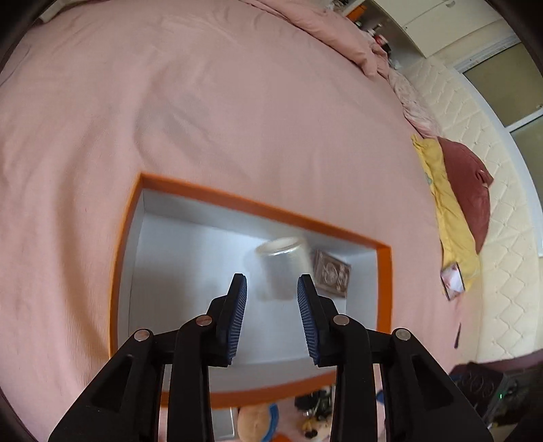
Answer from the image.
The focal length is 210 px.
Ranking the spot at x=388, y=168 and the spot at x=210, y=93 by distance from the camera, which comes out farther?
spot at x=388, y=168
How far is the spot at x=192, y=157 from where the picture was taken (m)? Number only.
0.182
Can you tell how far the spot at x=175, y=87 is from the camera (m)? Number only.
0.188
In this image, which is closer: the spot at x=313, y=71 or the spot at x=163, y=300?
spot at x=163, y=300
what depth is the spot at x=202, y=240 at
I need it in m. Number only.
0.166
What's the spatial distance between the spot at x=192, y=157 and the spot at x=388, y=168 (m)? Number only.
0.405
